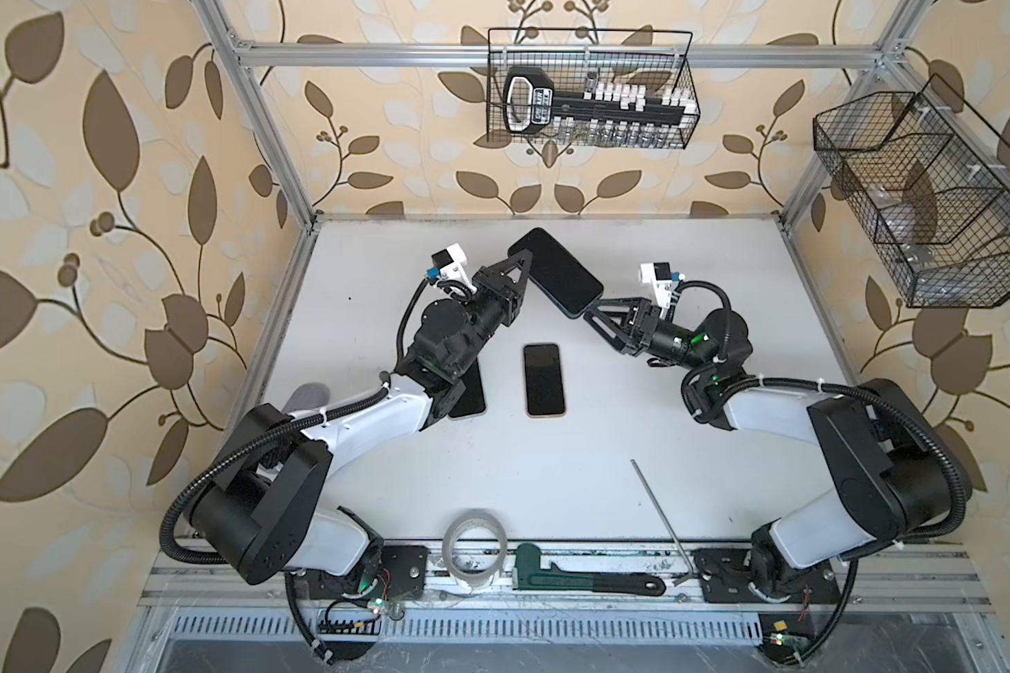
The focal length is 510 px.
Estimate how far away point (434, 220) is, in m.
1.24
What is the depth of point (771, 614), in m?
0.72
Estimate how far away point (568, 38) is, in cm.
92.2
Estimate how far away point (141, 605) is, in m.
0.73
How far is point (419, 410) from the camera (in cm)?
60.6
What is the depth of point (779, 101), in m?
1.02
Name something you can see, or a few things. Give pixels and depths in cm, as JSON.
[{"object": "middle phone in pink case", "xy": [545, 381], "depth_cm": 94.7}, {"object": "black socket set holder", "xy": [618, 110], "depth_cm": 83.5}, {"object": "thin metal rod", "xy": [657, 507], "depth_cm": 81.2}, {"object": "clear tape roll", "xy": [476, 516], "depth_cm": 77.4}, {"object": "green black pipe wrench", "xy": [529, 573], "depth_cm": 74.0}]
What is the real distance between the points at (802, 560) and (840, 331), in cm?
62.5
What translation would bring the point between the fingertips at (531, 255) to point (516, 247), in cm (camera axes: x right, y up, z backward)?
-2.3, 1.3, 0.0
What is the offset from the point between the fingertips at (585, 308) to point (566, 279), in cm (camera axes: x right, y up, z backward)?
-3.1, 4.4, 2.1
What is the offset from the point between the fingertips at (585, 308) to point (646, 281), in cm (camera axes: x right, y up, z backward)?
9.4, 4.0, 0.1
